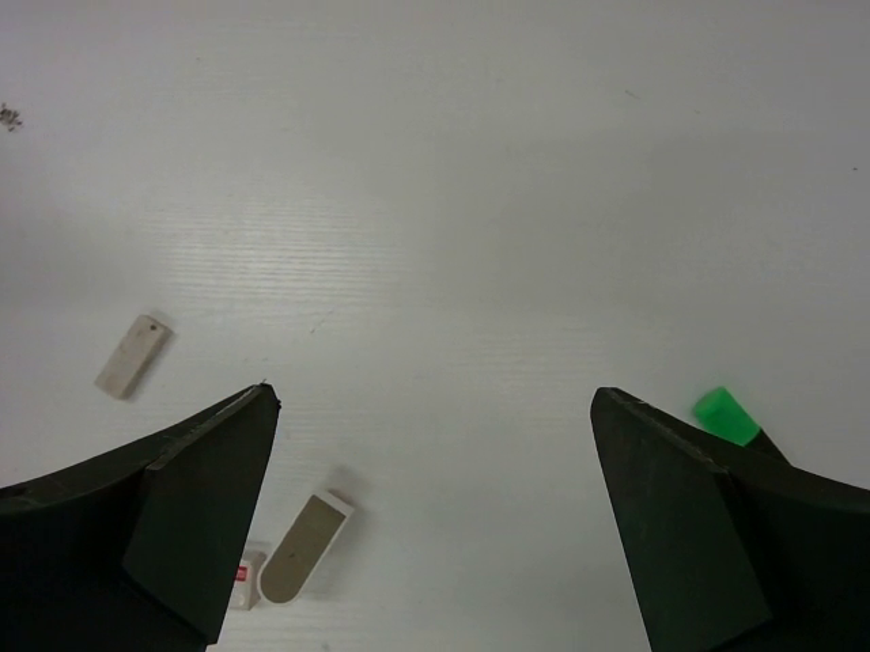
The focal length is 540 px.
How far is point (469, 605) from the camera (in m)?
0.323
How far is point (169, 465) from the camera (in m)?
0.092
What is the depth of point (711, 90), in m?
0.354
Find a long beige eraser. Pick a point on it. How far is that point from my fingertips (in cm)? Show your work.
Where the fingertips would meet: at (430, 398), depth ≈ 14.9 cm
Long beige eraser: at (146, 336), depth ≈ 34.0 cm
Ahead = object depth − fingertip depth = 34.0 − 14.9 = 19.1 cm
Right of the fingertips ≈ -18.2 cm
Down from the fingertips ≈ -1.3 cm
Total distance = √(ahead² + right² + down²) = √(19.1² + (-18.2)² + (-1.3)²) = 26.4 cm
